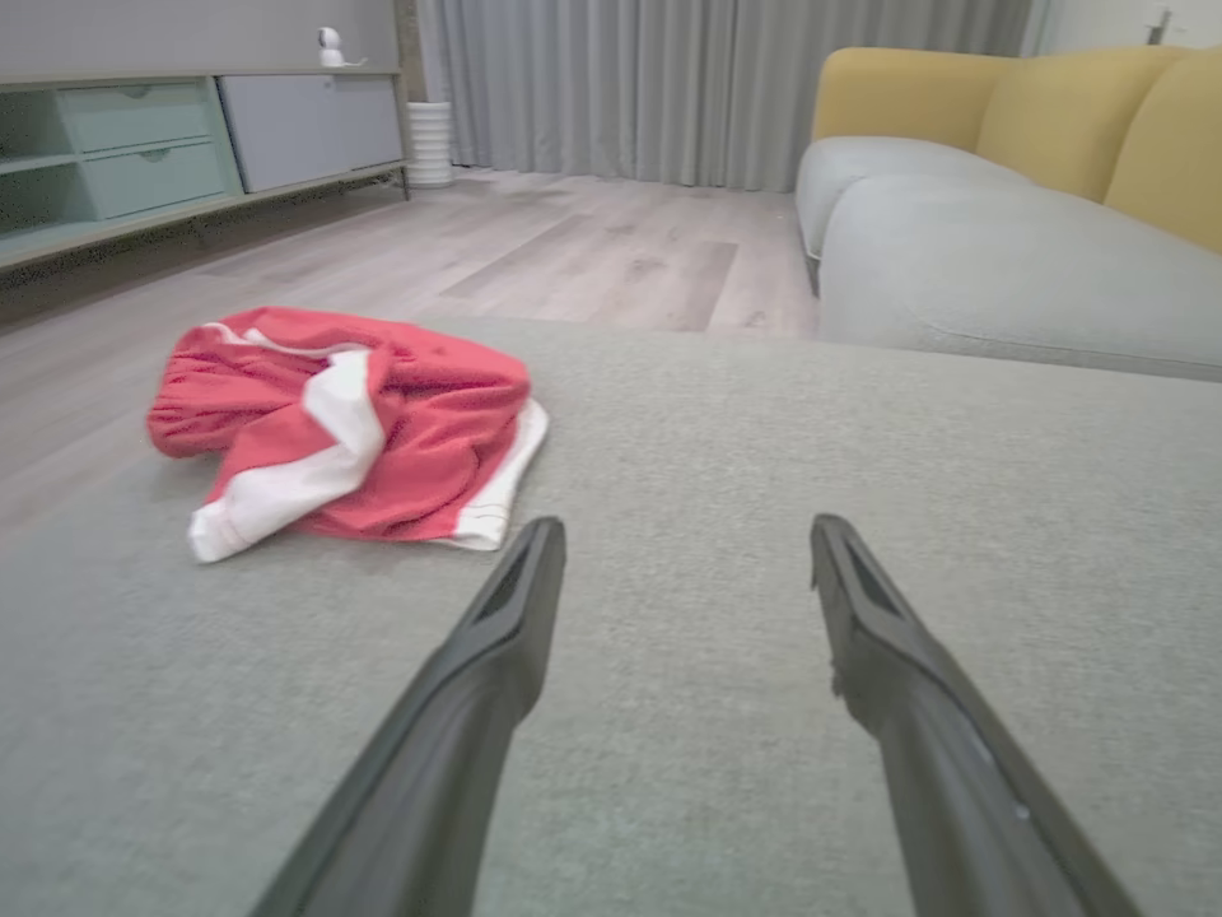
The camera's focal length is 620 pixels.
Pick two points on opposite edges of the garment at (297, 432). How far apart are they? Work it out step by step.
True size ≈ 16.6 cm
Edge pixels: (152, 439), (546, 421)
Size in the image = √((546 − 152)² + (439 − 421)²) = 394 px
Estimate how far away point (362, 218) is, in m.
2.365
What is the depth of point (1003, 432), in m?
0.305
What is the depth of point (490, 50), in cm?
329.4
